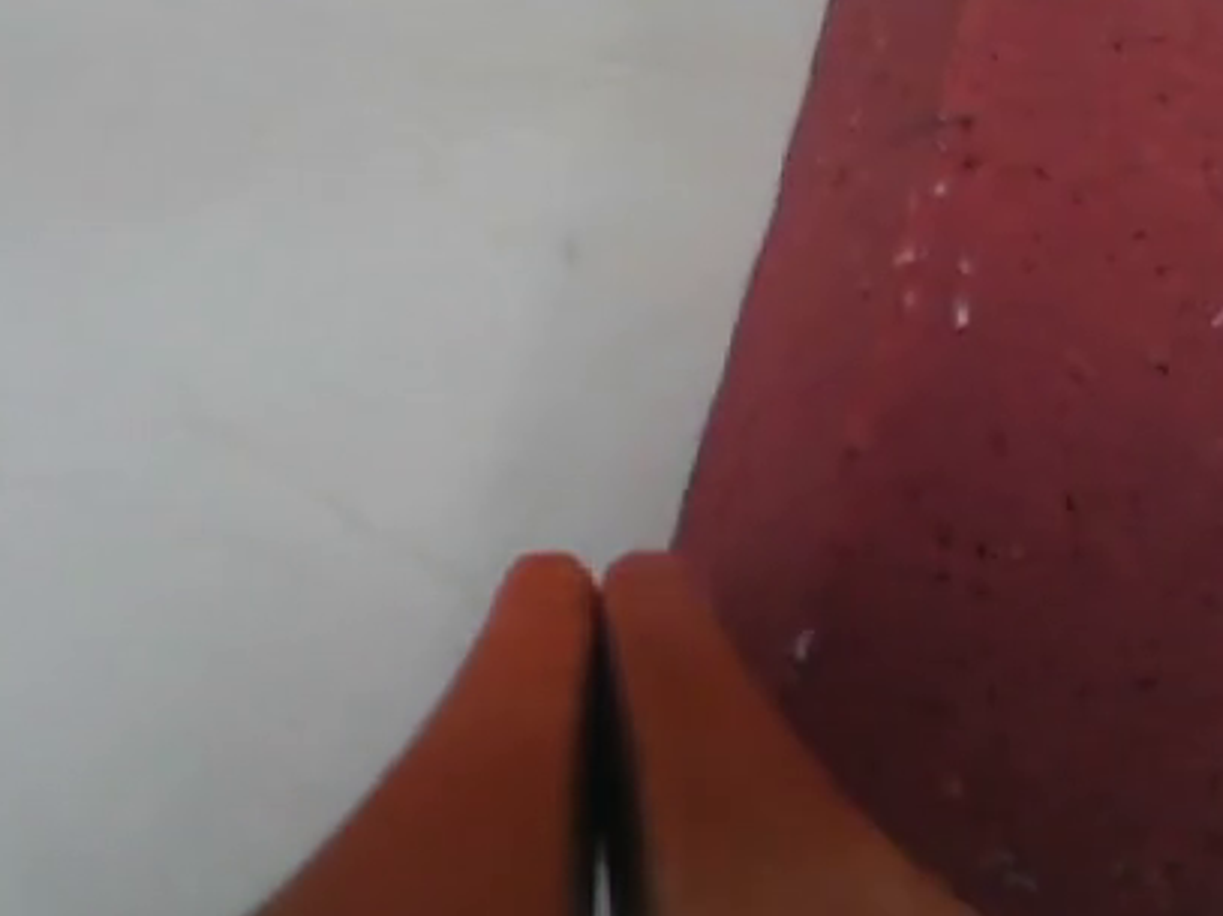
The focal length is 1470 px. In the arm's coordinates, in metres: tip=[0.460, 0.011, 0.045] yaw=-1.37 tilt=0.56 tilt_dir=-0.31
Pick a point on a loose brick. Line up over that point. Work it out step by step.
Loose brick: pixel (1158, 494)
Going straight down, the gripper lands at: (456, 605)
Error right in the picture ≈ 0.052 m
Error up in the picture ≈ 0.014 m
Picture right, in the arm's axes = (cos(yaw), sin(yaw)) = (cos(-1.37), sin(-1.37)) = (0.199, -0.980)
Picture up, in the arm's axes = (-sin(yaw), cos(yaw)) = (0.980, 0.199)
Move = error right × picture right + error up × picture up = 0.052 × (0.199, -0.980) + 0.014 × (0.980, 0.199) = (0.024, -0.048) m
Goal = tip + move = (0.460, 0.011) + (0.024, -0.048) = (0.484, -0.037) m
Distance to move = √(0.024² + (-0.048)²) = 0.054 m
Lined up before the move (within 0.02 m)? 0.054 ≥ 0.02, so no
